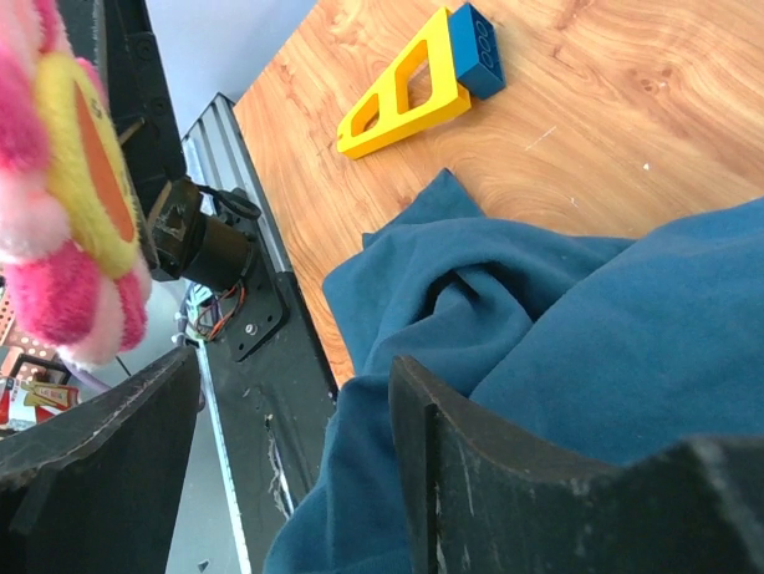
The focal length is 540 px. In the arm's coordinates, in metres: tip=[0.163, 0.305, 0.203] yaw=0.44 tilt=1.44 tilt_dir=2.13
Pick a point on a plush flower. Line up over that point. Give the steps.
Plush flower: at (59, 174)
Where the gripper would land: (349, 383)
Gap right in the picture ≈ 0.033 m (measured in the arm's xy plane; from this camera angle, the point appears left of the landing spot)
Gap up in the picture ≈ -0.005 m (measured in the arm's xy plane; from this camera angle, the point appears above the landing spot)
Picture right, in the arm's axes = (cos(yaw), sin(yaw)) = (cos(0.44), sin(0.44)) = (0.905, 0.426)
Picture up, in the arm's axes = (-sin(yaw), cos(yaw)) = (-0.426, 0.905)
Move = gap right × picture right + gap up × picture up = 0.033 × (0.905, 0.426) + (-0.005) × (-0.426, 0.905) = (0.032, 0.010) m
New position = tip + move = (0.163, 0.305) + (0.032, 0.010) = (0.195, 0.315) m
Distance to move = √(0.032² + 0.010²) = 0.034 m
Lined up already (within 0.02 m)? 0.034 ≥ 0.02, so no
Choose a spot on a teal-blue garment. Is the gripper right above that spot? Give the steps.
Teal-blue garment: at (601, 350)
Where the gripper would land: (349, 383)
Gap right in the picture ≈ 0.061 m
Gap up in the picture ≈ 0.009 m
Picture right, in the arm's axes = (cos(yaw), sin(yaw)) = (cos(0.44), sin(0.44)) = (0.905, 0.426)
Picture up, in the arm's axes = (-sin(yaw), cos(yaw)) = (-0.426, 0.905)
Move = gap right × picture right + gap up × picture up = 0.061 × (0.905, 0.426) + 0.009 × (-0.426, 0.905) = (0.051, 0.034) m
New position = tip + move = (0.163, 0.305) + (0.051, 0.034) = (0.214, 0.339) m
Distance to move = √(0.051² + 0.034²) = 0.061 m
Lined up (within 0.02 m)? 0.061 ≥ 0.02, so no
